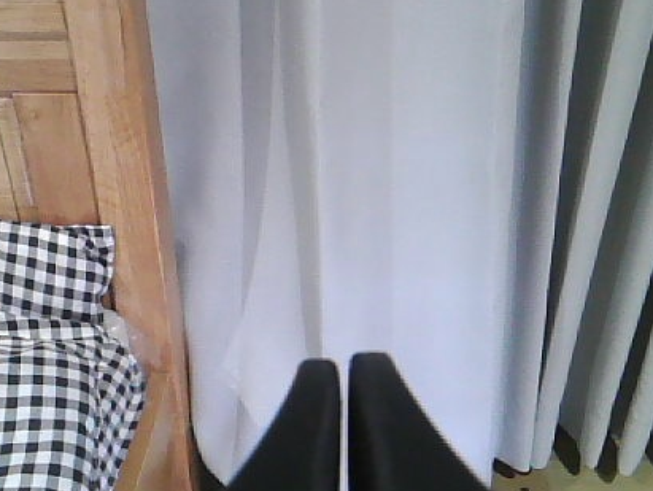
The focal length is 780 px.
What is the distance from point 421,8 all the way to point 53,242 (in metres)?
0.462

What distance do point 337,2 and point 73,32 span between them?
0.260m

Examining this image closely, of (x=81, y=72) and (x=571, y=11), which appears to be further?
(x=571, y=11)

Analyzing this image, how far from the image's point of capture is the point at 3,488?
63.1 centimetres

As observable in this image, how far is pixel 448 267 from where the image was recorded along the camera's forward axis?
96.6 cm

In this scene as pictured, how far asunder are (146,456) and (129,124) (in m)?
0.345

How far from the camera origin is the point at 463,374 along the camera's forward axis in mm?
1022

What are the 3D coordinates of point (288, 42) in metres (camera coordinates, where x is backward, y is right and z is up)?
(-0.837, -0.041, 0.217)

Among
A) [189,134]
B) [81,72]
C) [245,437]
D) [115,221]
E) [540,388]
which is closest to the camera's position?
[81,72]

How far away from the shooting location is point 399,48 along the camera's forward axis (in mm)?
861

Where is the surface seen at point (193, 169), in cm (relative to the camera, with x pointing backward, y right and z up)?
(-93.3, -15.7, 9.0)

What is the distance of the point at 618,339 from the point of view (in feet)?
3.824

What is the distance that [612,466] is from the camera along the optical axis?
133.8 centimetres

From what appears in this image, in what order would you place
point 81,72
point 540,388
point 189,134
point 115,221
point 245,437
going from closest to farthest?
point 81,72
point 115,221
point 189,134
point 245,437
point 540,388

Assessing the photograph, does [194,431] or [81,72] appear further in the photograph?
[194,431]

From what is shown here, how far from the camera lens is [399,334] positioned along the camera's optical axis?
1003 millimetres

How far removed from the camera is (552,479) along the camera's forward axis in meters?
1.328

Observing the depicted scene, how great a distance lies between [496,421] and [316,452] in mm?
1173

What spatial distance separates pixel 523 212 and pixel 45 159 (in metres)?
0.600

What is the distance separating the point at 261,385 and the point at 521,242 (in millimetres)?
396

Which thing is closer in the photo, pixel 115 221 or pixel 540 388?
pixel 115 221

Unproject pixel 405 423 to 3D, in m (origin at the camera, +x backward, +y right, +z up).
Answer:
(-0.096, 0.010, -0.021)

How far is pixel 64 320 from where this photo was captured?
0.829 meters
